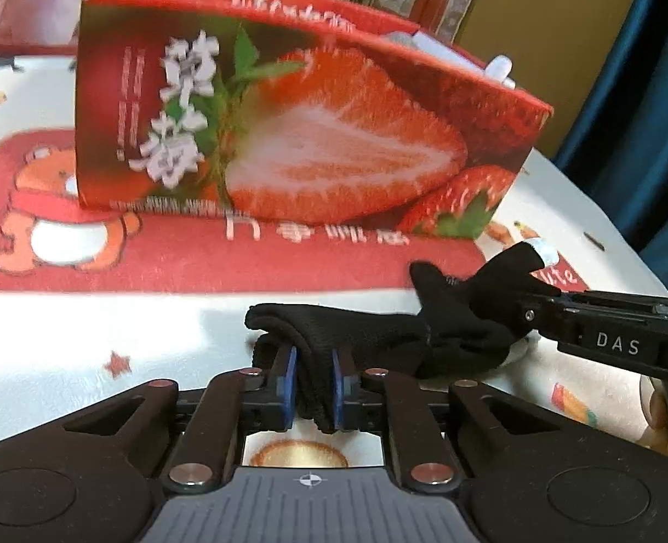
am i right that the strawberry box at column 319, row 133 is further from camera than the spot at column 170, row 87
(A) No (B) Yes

B

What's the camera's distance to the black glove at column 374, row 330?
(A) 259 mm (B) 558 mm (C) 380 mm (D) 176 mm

D

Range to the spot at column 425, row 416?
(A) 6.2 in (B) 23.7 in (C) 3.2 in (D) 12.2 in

C

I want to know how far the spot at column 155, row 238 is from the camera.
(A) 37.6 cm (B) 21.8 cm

B

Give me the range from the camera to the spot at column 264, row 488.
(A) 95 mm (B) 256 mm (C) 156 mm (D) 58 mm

D

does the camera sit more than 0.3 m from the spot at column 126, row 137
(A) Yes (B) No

B

